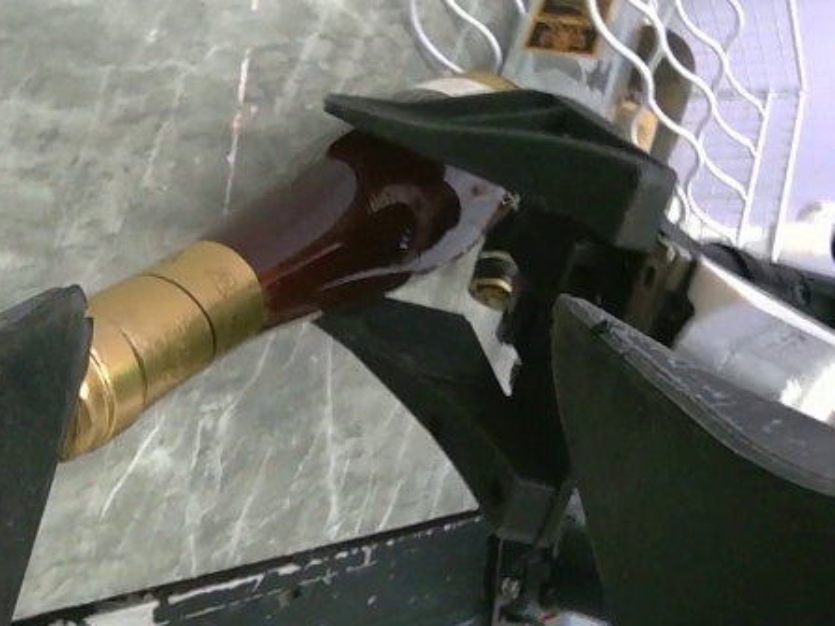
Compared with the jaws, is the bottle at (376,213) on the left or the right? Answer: Right
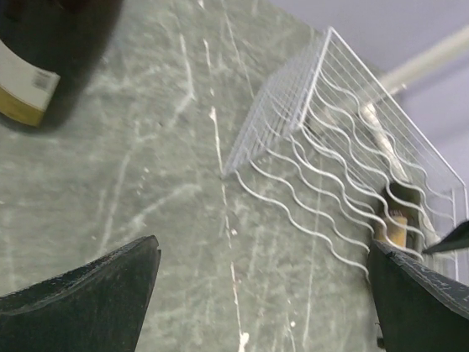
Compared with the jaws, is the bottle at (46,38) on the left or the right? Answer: Left
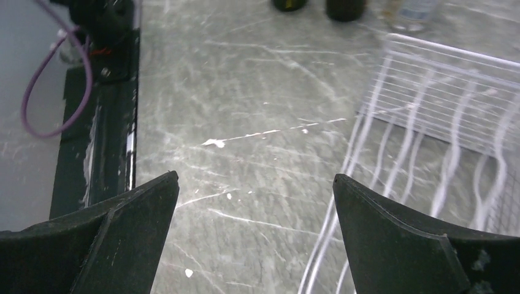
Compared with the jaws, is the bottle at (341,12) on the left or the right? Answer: Right
